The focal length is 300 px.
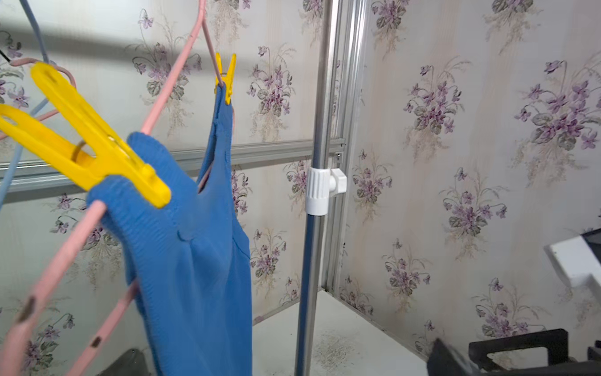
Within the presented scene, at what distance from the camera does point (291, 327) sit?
2.296 feet

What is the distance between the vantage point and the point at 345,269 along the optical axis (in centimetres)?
87.7

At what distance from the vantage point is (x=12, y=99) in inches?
14.74

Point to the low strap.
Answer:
[155, 160]

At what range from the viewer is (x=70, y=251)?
0.088 metres

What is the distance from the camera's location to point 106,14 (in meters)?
0.424

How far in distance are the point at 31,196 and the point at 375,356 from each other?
67.0cm

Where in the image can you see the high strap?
(222, 126)

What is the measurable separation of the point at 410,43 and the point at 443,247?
0.422 meters

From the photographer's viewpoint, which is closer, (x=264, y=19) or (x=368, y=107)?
(x=264, y=19)

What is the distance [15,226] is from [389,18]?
2.549 ft

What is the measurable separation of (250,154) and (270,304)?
1.273ft

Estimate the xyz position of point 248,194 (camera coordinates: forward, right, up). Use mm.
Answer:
(660, -117, -14)

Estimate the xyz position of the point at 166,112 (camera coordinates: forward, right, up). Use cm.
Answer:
(50.9, -23.1, 12.1)

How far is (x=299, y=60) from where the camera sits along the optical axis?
2.188 ft

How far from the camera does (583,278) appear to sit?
21.4 cm

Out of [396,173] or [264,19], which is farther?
[396,173]

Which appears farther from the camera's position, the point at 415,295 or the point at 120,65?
the point at 415,295

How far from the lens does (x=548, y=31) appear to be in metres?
0.504
